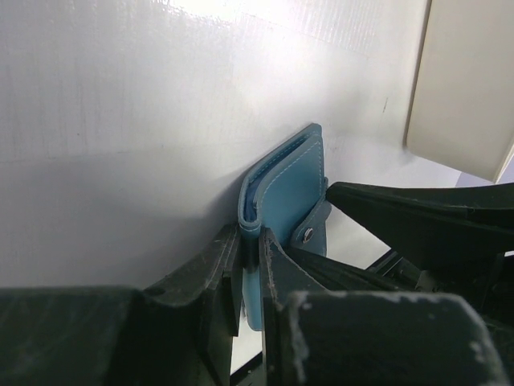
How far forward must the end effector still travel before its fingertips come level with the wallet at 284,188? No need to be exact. It's 0.02 m.
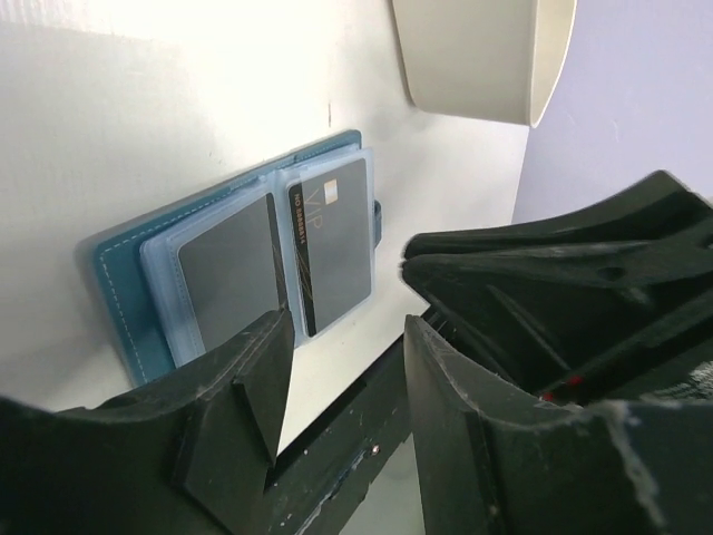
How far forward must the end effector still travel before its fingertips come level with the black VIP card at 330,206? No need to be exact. It's 0.08 m.
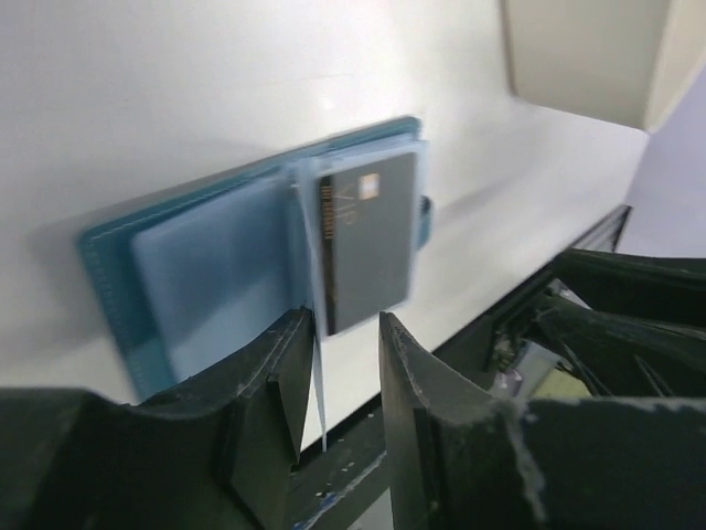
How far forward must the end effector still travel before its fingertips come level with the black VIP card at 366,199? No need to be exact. It's 0.06 m.
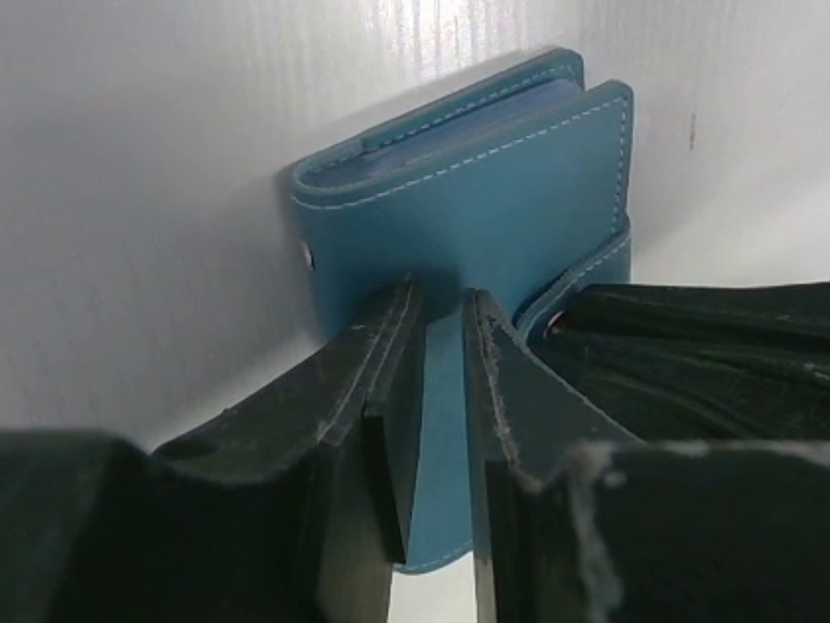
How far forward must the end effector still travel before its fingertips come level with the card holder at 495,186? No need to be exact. It's 0.02 m.
